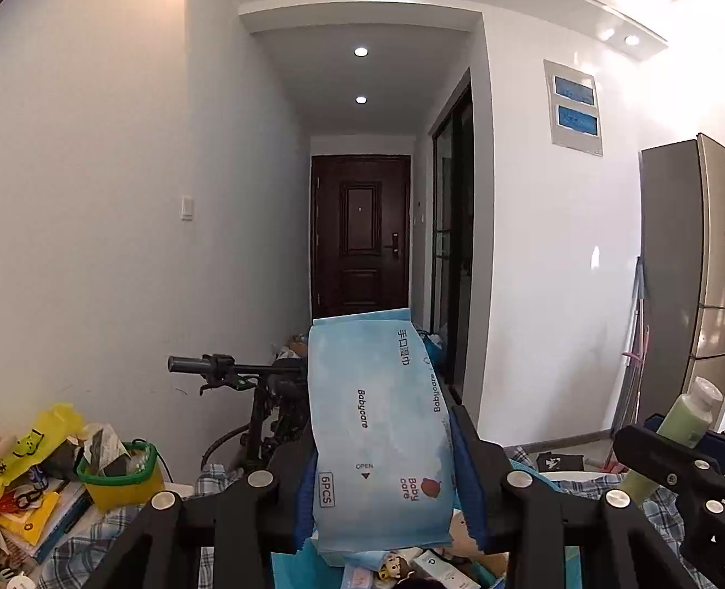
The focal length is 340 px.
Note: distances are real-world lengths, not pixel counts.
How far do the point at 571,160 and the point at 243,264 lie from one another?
183.8 cm

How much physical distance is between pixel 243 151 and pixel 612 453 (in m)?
2.54

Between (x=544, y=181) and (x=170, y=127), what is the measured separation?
1591mm

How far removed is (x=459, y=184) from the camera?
7.577 feet

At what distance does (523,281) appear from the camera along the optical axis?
1.45 metres

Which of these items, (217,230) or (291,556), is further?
(217,230)

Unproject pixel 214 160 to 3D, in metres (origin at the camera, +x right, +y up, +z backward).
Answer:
(-0.689, 0.627, -1.372)

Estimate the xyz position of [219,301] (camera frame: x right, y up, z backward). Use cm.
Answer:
(-69.0, -2.1, -152.5)

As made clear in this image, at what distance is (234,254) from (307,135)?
253.2 cm

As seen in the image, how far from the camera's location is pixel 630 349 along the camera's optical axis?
1.48 meters

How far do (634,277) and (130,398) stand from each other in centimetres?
231.1

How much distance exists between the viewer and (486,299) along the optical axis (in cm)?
152.5

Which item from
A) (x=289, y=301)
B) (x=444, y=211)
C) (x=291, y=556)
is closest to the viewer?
(x=291, y=556)

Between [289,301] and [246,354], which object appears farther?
[289,301]

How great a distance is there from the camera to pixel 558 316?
4.837ft

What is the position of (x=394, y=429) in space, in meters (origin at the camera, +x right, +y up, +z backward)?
(0.010, -0.042, -0.100)

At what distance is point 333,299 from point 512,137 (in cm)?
319.6

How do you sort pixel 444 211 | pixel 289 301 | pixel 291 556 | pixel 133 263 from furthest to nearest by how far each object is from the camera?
pixel 289 301 > pixel 444 211 > pixel 133 263 > pixel 291 556

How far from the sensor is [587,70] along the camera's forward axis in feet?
4.05

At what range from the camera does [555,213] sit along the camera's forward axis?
1394mm

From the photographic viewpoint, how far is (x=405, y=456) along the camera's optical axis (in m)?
0.09

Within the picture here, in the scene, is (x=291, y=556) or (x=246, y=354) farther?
(x=246, y=354)

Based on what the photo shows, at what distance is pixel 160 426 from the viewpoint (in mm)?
934
